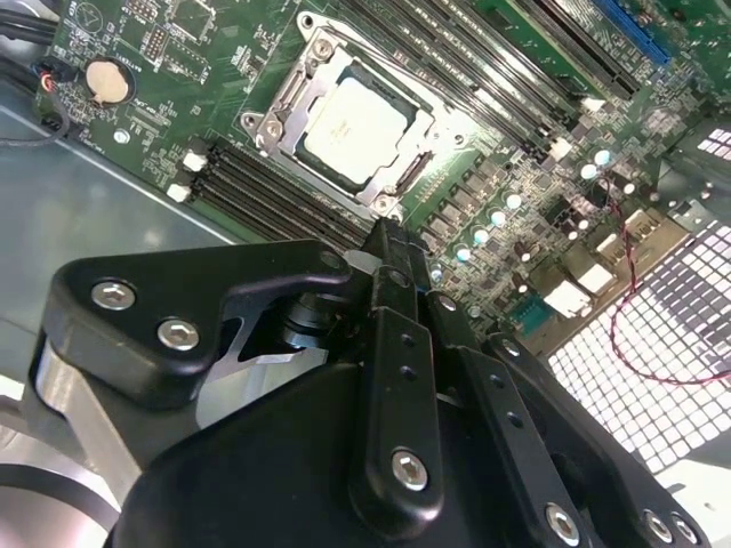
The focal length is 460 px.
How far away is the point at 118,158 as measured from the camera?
0.244m

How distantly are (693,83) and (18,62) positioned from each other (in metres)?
0.346

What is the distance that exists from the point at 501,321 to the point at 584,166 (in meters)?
0.109

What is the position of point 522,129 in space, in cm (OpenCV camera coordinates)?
(8.2, -7.4, 23.3)

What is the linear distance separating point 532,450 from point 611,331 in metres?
0.182

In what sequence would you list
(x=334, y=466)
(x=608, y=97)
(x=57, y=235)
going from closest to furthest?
(x=334, y=466) < (x=57, y=235) < (x=608, y=97)

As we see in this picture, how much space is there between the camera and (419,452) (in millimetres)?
66

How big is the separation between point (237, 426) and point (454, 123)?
0.205 m

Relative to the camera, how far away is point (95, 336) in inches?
2.55

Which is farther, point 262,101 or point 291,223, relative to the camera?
point 291,223

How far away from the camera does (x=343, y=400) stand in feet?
0.260

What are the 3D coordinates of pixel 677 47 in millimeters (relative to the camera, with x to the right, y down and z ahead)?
(135, -96, 192)

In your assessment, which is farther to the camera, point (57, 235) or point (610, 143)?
point (610, 143)

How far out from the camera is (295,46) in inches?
8.50

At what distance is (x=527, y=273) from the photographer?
278mm

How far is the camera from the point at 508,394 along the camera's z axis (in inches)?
3.52

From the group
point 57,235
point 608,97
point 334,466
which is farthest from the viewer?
point 608,97

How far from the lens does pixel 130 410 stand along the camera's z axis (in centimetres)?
6.6

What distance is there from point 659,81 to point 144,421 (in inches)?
10.42

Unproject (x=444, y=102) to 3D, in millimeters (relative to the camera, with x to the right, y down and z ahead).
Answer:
(41, -85, 227)

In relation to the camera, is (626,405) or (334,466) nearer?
(334,466)

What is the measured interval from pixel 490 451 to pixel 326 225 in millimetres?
200

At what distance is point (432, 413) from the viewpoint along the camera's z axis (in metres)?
0.075
